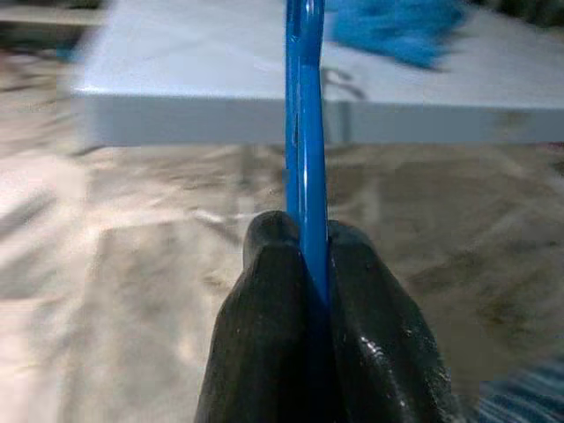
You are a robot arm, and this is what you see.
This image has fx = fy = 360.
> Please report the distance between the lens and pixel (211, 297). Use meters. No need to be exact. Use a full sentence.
The camera sees pixel (211, 297) at a depth of 0.98 meters.
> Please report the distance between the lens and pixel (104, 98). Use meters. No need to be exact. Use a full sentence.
The camera sees pixel (104, 98) at a depth of 0.26 meters.
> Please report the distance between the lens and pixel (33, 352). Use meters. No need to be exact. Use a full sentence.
The camera sees pixel (33, 352) at a depth of 0.82 meters.
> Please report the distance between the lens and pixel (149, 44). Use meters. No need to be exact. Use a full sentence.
The camera sees pixel (149, 44) at a depth of 0.35 meters.
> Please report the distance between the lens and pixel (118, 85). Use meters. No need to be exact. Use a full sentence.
The camera sees pixel (118, 85) at a depth of 0.27 meters.
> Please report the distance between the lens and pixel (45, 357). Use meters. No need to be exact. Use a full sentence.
The camera sees pixel (45, 357) at a depth of 0.82 meters.
